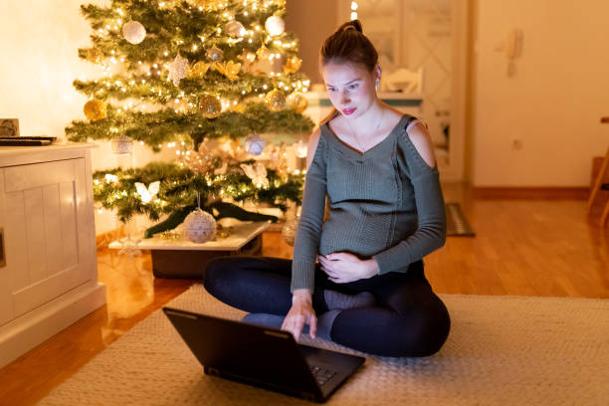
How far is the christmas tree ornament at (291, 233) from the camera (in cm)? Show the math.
Edge pixels: (295, 216), (290, 246)
True size ~ 13.8 cm
Size in the image = sqrt((295 - 290)**2 + (246 - 216)**2) = 30 px
Focal length ~ 630 px
Depth = focal length * true size / size in the image = 630 * 13.8 / 30 = 289.8 cm
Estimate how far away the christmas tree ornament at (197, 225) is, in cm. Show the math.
Edge pixels: (199, 207), (199, 243)
True size ~ 14.4 cm
Size in the image = 243 - 207 = 36 px
Depth = focal length * true size / size in the image = 630 * 14.4 / 36 = 252.0 cm
